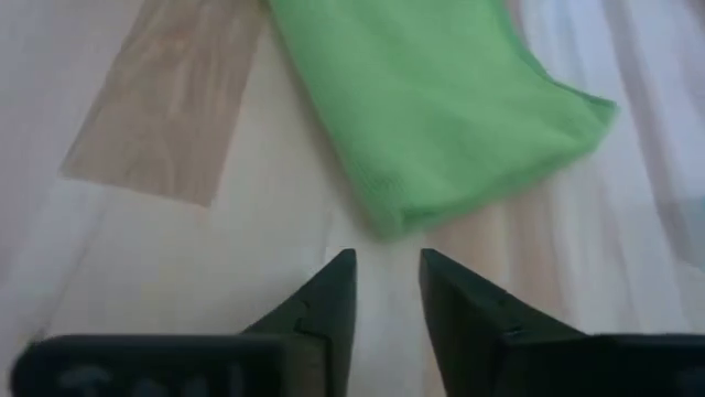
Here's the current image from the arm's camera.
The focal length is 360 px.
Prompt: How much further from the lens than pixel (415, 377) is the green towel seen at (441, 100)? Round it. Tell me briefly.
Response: Around 4 cm, I think.

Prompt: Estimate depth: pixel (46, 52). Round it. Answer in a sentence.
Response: Pixel (46, 52) sits about 12 cm away.

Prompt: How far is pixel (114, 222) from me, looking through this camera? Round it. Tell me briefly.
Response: Estimated at 11 cm.

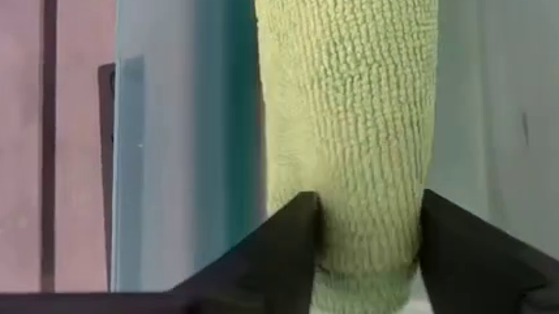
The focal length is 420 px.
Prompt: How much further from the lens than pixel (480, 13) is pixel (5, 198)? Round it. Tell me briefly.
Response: Around 138 cm, I think.

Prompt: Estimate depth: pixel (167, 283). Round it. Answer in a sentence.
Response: Pixel (167, 283) sits about 13 cm away.

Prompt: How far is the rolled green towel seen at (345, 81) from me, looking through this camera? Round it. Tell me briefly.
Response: Estimated at 9 cm.

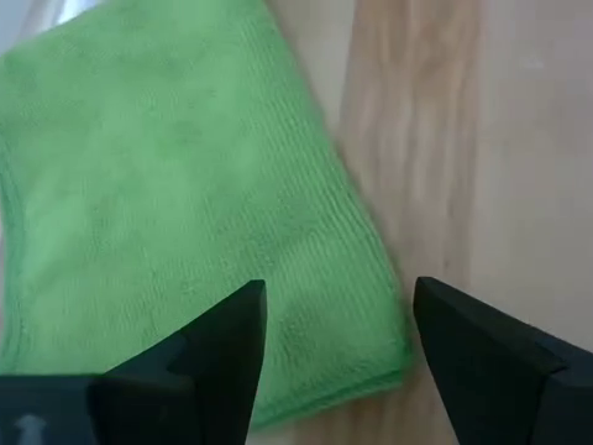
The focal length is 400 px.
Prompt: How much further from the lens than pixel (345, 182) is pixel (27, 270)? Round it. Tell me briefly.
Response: Around 4 cm, I think.

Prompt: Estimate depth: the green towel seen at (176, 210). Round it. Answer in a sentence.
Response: The green towel seen at (176, 210) sits about 15 cm away.

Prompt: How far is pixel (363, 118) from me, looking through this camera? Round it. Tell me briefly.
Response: Estimated at 14 cm.

